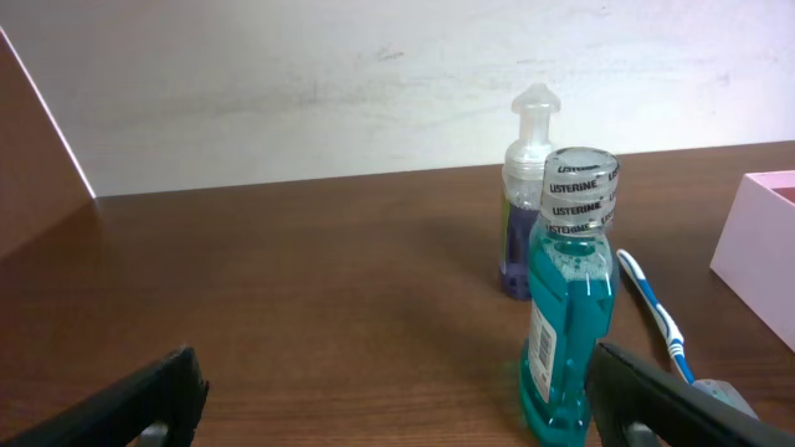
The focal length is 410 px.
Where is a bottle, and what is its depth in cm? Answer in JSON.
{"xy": [573, 265], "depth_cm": 18.5}
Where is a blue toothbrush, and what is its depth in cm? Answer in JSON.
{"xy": [724, 389], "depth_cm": 24.9}
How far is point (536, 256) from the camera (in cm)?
20.5
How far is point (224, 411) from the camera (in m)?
0.288
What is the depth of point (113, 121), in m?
0.613
